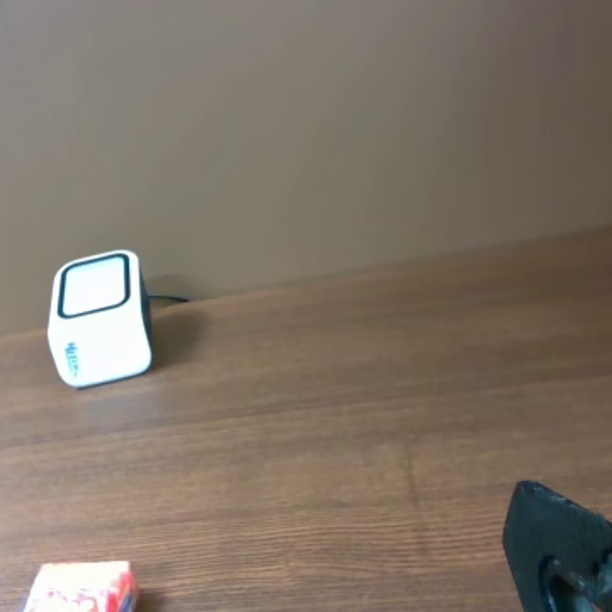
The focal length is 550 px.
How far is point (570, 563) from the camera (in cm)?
7.6
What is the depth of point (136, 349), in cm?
50.7
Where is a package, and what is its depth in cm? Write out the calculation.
Position in the image: (77, 587)
Endpoints: (33, 586), (135, 586)
Apparent span = 135 - 33 = 102 px
Actual span: about 4.9 cm
Depth = focal length * actual span / apparent span = 550 * 4.9 / 102 = 26.4 cm
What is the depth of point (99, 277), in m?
0.55
